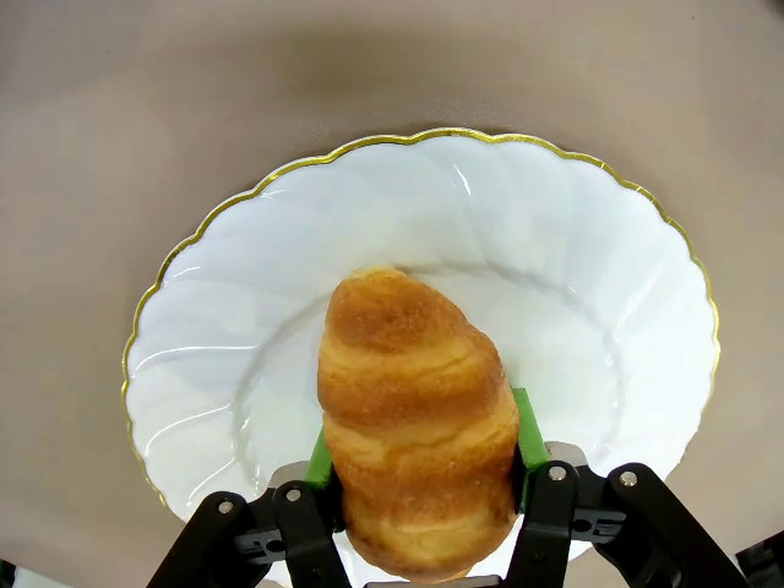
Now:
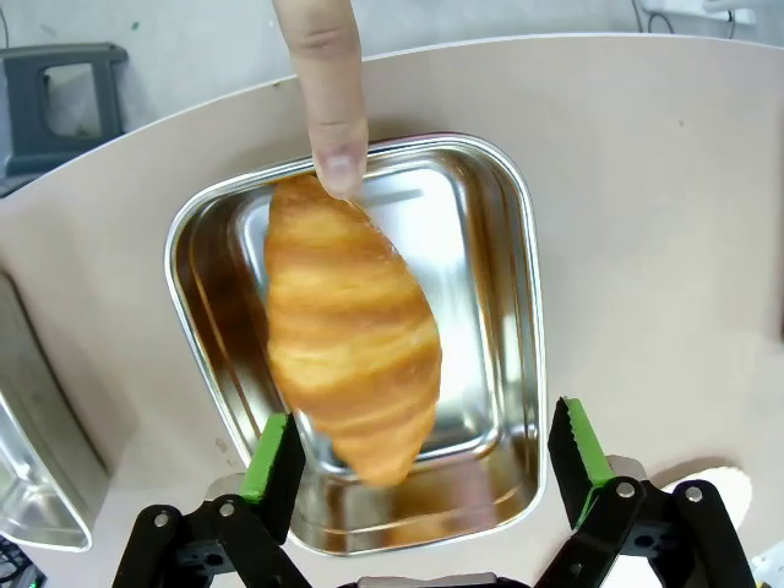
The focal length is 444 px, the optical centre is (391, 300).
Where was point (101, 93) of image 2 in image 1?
out of view
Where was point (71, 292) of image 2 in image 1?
out of view
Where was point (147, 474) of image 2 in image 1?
out of view
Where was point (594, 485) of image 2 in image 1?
on the gripper
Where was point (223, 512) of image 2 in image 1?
on the gripper
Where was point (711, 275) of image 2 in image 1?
out of view
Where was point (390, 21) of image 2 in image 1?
out of view
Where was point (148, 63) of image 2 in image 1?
out of view
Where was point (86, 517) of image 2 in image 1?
out of view
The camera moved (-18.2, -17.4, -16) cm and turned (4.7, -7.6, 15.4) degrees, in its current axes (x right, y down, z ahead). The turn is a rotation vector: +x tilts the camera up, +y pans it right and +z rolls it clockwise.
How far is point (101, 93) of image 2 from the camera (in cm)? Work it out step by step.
Same point in image 1: out of view, so can't triangulate
Estimated depth ≈ 79.8 cm
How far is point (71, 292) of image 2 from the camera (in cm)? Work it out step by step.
Same point in image 1: out of view, so can't triangulate
Estimated depth ≈ 19.5 cm
